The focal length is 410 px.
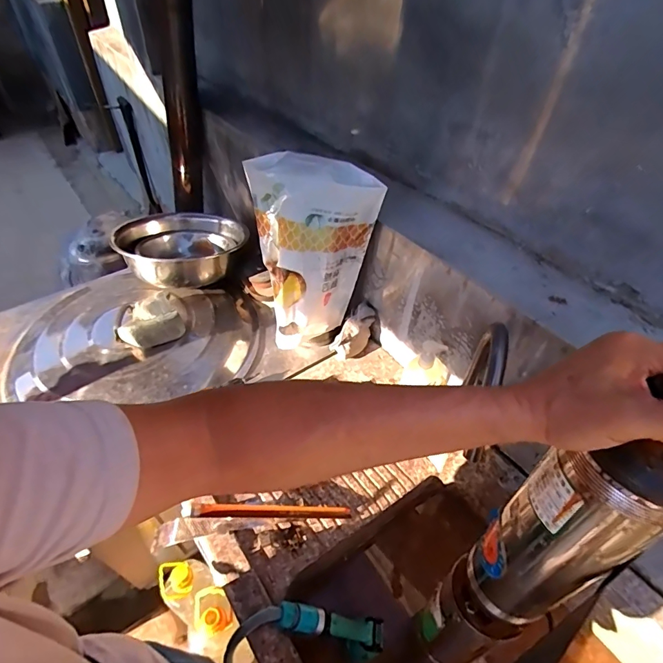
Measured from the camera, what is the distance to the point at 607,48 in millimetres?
509

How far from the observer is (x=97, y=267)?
1.214 m

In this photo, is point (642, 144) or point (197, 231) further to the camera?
point (197, 231)

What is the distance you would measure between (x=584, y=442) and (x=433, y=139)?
658 millimetres

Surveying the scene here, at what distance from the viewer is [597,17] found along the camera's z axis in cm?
50.4

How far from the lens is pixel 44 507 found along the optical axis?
207 millimetres

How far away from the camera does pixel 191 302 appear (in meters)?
1.000

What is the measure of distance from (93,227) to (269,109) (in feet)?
1.959

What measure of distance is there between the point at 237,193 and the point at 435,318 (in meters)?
0.690

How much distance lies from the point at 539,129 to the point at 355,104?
0.397m

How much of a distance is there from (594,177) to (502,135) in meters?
0.157

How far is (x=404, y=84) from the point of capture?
0.756 metres

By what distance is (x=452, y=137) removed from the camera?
28.70 inches

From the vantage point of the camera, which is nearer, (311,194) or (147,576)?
(311,194)

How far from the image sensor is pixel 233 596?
0.607m

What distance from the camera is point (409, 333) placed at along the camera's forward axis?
2.779ft

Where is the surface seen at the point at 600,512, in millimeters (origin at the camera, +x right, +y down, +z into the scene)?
(192, 129, 296)

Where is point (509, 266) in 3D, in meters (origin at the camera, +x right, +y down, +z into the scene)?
(0.293, -0.108, 0.681)

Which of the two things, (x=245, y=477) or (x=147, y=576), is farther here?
(x=147, y=576)

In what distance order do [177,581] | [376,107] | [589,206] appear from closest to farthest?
[589,206] → [376,107] → [177,581]

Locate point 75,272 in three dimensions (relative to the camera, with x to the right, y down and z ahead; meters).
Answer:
(-0.749, -0.173, 1.211)

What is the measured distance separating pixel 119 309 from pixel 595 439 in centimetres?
92.7

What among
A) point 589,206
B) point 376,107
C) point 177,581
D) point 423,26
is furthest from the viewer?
point 177,581
